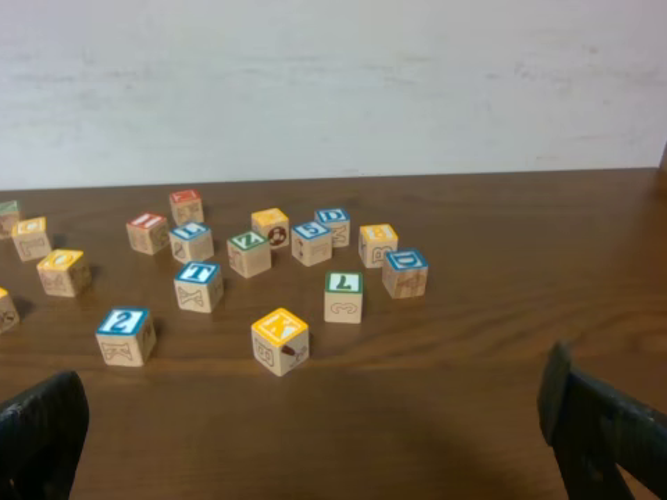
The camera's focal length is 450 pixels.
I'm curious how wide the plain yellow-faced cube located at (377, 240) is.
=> 4cm.
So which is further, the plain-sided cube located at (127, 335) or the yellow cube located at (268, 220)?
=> The yellow cube.
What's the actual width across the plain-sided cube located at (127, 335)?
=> 4cm.
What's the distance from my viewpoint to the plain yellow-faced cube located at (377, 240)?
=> 42cm.
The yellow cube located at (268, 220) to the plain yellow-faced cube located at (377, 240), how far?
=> 11cm.
